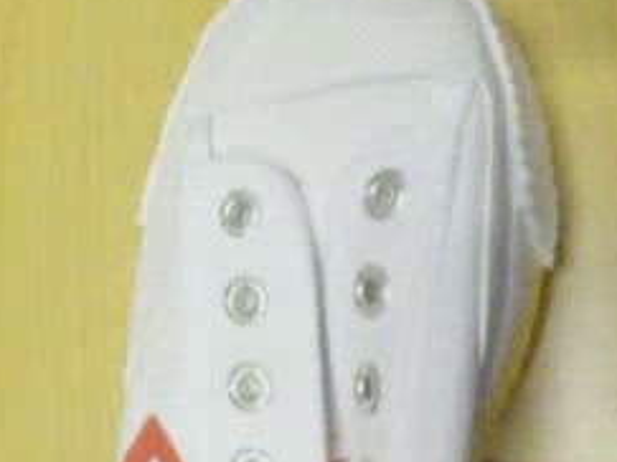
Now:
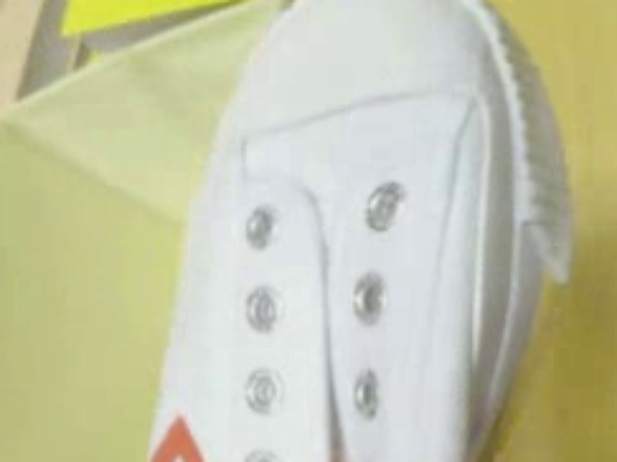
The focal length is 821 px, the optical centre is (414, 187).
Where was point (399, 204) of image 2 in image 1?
moved
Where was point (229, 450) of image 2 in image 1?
moved
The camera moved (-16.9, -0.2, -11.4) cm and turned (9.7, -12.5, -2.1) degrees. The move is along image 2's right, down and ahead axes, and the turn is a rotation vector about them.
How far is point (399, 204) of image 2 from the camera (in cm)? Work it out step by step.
Same point in image 1: it moved, so can't triangulate
Depth ≈ 14.7 cm
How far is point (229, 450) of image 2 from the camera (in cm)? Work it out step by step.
Same point in image 1: it moved, so can't triangulate
Depth ≈ 14.5 cm
